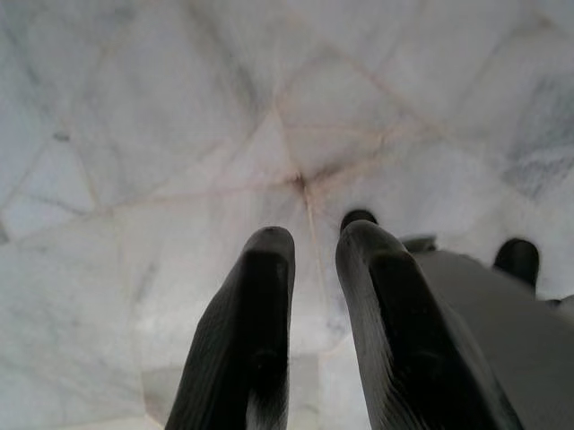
(1) Camera distance of point (400,100)? No need to be exact.
Solution: Around 627 mm
(2) Distance of point (364,207) relative to point (127,405)? No need to be exact.
Solution: Around 596 mm
(3) What is the Euclidean distance between the pale tiled floor at (135,133) and point (101,393)? No need to be exact. Write "n/a" for anything that's not in the picture.
Solution: Around 512 mm
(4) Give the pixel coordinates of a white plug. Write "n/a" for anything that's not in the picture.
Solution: n/a
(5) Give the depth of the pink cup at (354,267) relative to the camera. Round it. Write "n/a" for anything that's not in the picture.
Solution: n/a
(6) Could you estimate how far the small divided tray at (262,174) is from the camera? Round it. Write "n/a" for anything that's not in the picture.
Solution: n/a
